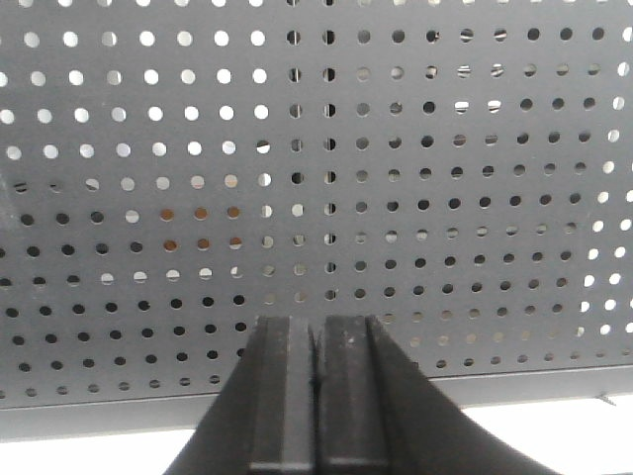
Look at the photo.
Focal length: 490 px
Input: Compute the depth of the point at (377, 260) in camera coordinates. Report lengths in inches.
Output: 9.2
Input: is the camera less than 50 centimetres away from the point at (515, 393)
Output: yep
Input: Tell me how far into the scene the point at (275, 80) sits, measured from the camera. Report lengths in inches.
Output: 7.9
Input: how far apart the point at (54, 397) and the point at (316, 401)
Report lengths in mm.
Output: 206
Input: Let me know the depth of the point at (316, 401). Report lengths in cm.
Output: 8.0
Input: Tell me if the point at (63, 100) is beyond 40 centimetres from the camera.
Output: nope
